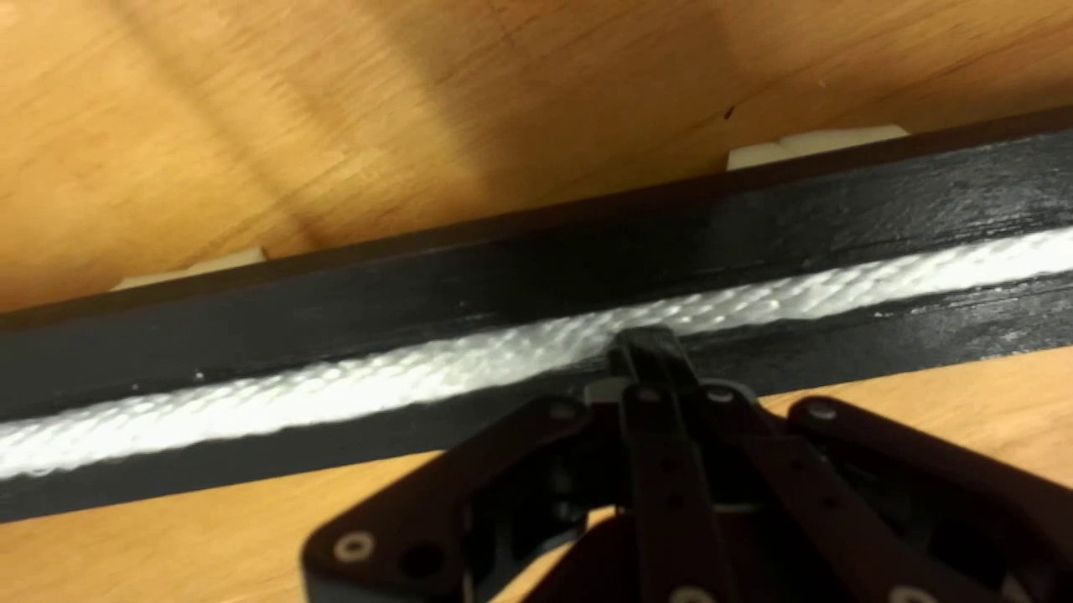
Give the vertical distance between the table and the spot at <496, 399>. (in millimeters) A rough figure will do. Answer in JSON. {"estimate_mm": 56}
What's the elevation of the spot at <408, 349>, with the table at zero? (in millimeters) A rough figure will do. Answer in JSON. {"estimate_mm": 56}
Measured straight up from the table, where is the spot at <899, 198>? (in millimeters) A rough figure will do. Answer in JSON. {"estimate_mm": 53}
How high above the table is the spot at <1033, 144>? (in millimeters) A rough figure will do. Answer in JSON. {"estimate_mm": 53}
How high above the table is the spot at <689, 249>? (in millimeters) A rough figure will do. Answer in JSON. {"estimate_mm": 54}
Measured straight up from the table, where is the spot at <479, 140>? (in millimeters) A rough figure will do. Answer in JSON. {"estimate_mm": 0}
